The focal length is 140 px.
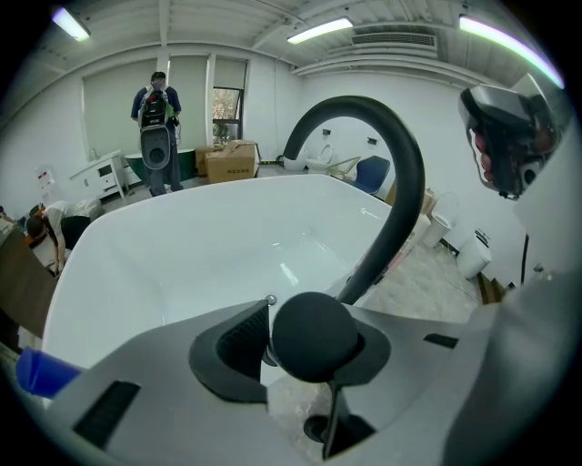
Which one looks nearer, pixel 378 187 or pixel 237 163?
pixel 378 187

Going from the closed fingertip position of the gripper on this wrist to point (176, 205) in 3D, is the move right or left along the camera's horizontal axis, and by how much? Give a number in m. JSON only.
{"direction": "left", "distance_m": 0.501}

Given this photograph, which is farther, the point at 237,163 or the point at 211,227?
the point at 237,163

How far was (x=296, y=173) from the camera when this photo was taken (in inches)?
122.02

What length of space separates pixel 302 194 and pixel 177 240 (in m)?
0.812

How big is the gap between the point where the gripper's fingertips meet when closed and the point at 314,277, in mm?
819

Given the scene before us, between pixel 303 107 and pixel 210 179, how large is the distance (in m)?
3.179

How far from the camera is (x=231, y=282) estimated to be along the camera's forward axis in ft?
2.499

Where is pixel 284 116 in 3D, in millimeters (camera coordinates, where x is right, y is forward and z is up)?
(-68, 2898, 3028)

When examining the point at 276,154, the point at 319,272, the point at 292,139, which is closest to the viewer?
the point at 292,139

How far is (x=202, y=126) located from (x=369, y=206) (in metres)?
3.448

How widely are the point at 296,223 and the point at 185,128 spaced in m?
3.155

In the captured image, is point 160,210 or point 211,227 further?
point 211,227

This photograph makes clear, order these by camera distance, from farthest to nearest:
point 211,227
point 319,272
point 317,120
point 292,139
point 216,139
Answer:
1. point 216,139
2. point 319,272
3. point 211,227
4. point 292,139
5. point 317,120

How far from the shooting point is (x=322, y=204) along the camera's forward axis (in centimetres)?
102.0

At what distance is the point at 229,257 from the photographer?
801mm

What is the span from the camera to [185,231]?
58.2 cm

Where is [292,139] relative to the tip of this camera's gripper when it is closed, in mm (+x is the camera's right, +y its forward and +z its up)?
(0, 69, 193)

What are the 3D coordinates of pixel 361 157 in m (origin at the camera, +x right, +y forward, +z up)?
(1.513, 2.366, 1.548)

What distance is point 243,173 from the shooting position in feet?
6.734

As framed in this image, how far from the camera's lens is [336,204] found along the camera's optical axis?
3.068 ft

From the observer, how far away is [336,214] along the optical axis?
953mm

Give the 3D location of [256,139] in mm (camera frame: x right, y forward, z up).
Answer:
(-749, 2991, 2367)

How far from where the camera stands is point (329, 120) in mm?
2526

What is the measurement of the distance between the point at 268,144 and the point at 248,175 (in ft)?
5.800

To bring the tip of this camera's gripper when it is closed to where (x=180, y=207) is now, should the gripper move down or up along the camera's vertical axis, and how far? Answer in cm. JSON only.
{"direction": "up", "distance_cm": 17.3}

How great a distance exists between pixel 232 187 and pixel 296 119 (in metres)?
3.796
